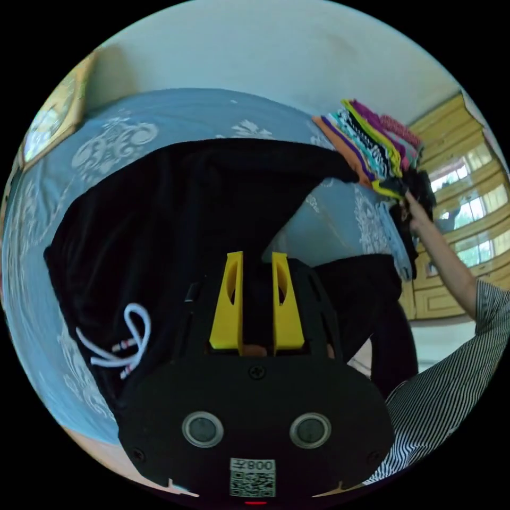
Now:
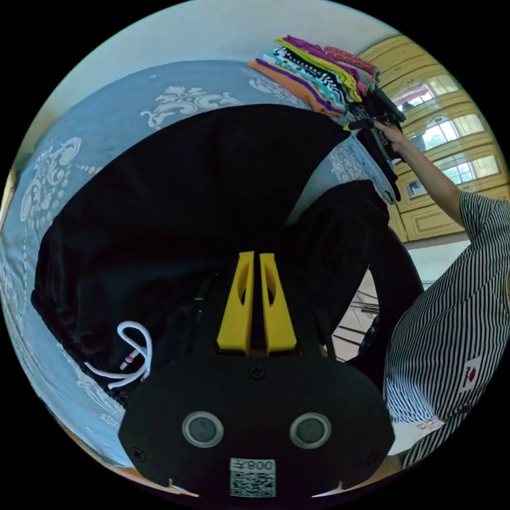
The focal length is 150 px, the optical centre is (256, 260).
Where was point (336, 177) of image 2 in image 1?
[361, 247]
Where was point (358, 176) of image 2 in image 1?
[381, 250]
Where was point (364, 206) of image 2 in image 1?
[380, 279]
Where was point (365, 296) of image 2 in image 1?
[360, 365]
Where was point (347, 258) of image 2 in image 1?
[353, 323]
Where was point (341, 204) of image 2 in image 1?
[360, 273]
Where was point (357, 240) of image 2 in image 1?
[366, 309]
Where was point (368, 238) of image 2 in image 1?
[377, 310]
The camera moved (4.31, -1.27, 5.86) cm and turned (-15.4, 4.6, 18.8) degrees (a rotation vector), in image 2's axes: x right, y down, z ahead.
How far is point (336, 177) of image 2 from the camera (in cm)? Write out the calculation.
Same point in image 1: (361, 247)
Lens distortion: too large to triangulate
Depth: about 64.6 cm
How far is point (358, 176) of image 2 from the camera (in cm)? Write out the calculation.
Same point in image 1: (381, 250)
Lens distortion: too large to triangulate
Depth: about 77.8 cm
